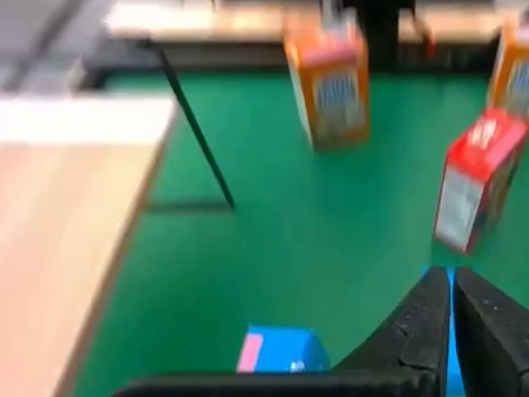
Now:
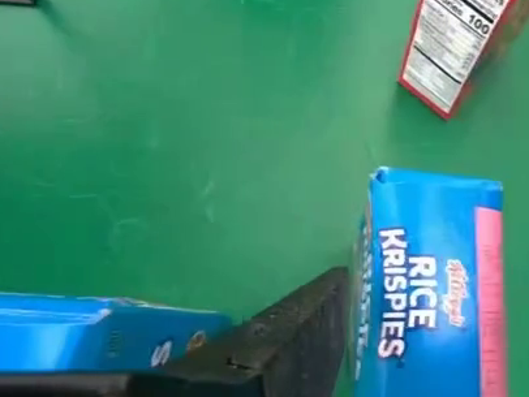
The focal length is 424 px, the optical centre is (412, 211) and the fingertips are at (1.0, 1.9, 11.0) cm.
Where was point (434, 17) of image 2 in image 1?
[449, 198]
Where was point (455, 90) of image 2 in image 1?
[466, 236]
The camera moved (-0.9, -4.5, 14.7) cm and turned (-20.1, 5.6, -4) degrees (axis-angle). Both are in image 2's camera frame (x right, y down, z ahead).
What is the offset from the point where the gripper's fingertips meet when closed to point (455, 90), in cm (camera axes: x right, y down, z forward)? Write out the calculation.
In image 1: (466, 236)
Lens distortion: small
Corrected for the turn = (466, 236) rotated by (20.1, -5.6, 4) degrees = (429, 86)
Disparity in x = 429 - 455 = -26 px
Pixels from centre = 429 - 412 = 17 px
Depth = (focal length * move right - pixels from centre * move ahead) / disparity = (424 * (-0.9) - 17 * 14.7) / (-26) = (-381.6 - 249.9) / (-26) = -631.5 / (-26) = 24.3 cm
Right of the camera = (x - centre x) * depth / focal length = (455 - 412) * 24.3 / 424 = 2.5 cm
Down from the camera = (y - centre y) * depth / focal length = (90 - 211) * 24.3 / 424 = -6.9 cm
From the fingertips = (right, down, depth) - fingertips = (2.5, -6.9, 24.3) - (1.0, 1.9, 11.0) = (1.5, -8.8, 13.3) cm
Between the fingers? no
